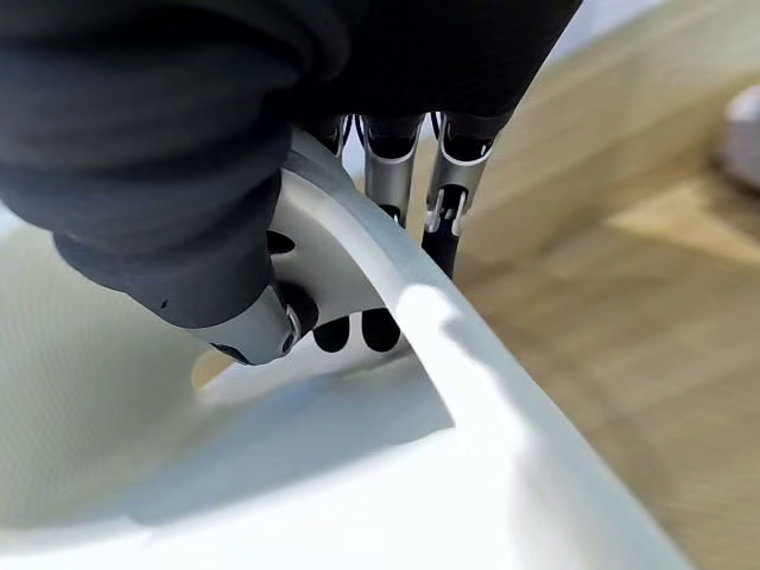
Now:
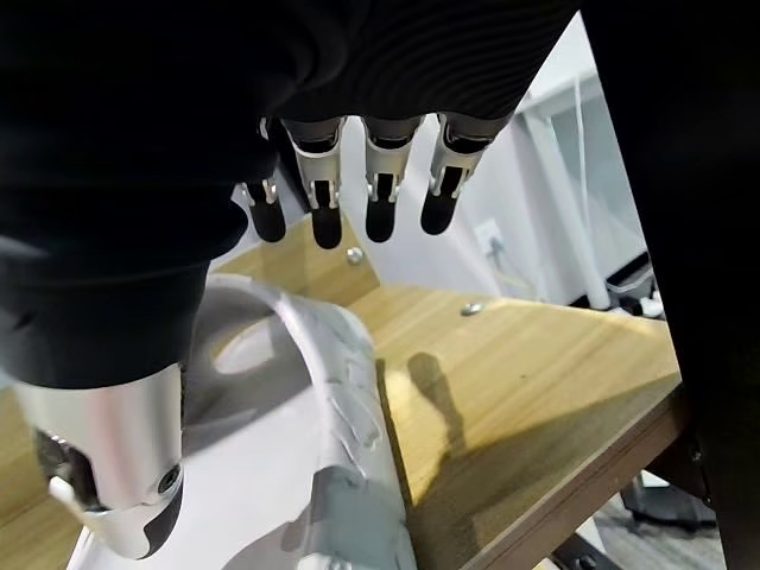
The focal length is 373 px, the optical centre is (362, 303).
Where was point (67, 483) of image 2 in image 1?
moved
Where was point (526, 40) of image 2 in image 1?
on the gripper
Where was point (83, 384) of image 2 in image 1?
on the gripper
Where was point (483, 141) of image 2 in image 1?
on the gripper
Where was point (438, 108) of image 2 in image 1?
on the gripper
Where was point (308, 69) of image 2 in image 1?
on the gripper
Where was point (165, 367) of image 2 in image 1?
on the gripper
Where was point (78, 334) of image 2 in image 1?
on the gripper
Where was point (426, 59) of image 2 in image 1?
on the gripper
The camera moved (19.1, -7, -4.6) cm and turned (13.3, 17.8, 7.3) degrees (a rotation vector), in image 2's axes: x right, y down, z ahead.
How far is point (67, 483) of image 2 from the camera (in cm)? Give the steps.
Same point in image 1: it moved, so can't triangulate
Estimated depth ≈ 6.5 cm
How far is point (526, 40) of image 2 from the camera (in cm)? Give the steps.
Same point in image 1: it moves with the camera, so can't triangulate
Estimated depth ≈ 6.7 cm
